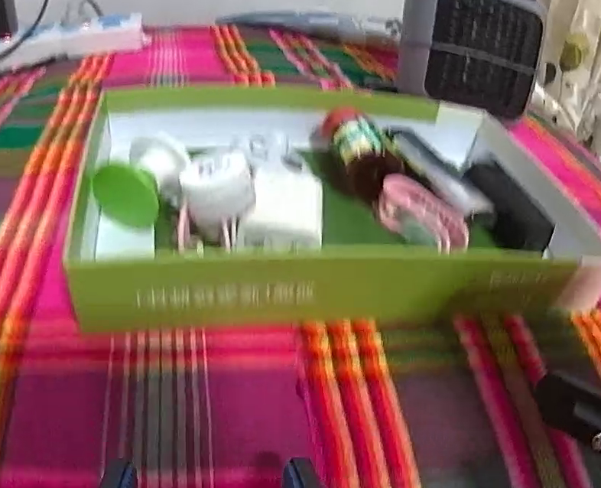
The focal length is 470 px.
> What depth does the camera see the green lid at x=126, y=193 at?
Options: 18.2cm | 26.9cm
18.2cm
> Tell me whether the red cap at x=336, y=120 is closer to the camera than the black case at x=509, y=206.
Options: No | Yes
No
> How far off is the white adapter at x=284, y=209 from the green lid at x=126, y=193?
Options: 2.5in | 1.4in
2.5in
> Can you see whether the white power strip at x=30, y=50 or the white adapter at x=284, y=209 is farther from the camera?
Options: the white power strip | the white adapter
the white power strip
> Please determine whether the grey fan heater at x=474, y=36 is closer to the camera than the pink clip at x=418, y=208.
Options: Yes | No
No
